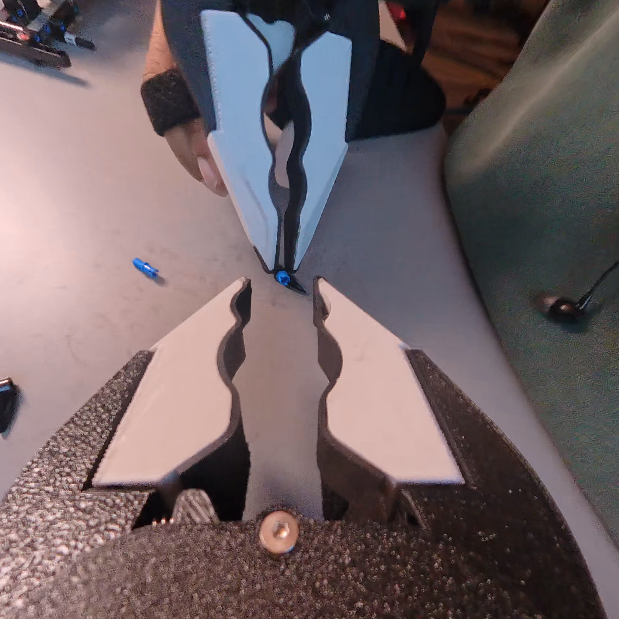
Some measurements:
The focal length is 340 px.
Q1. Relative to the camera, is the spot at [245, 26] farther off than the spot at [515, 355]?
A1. No

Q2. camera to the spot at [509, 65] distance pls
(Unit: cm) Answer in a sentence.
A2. The spot at [509, 65] sits about 225.6cm away.

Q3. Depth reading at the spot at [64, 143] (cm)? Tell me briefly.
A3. Estimated at 21.7cm.

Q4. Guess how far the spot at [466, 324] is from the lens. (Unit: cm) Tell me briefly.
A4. Close to 22.7cm.

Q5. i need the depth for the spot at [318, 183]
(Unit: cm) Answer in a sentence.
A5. It's 15.7cm away.

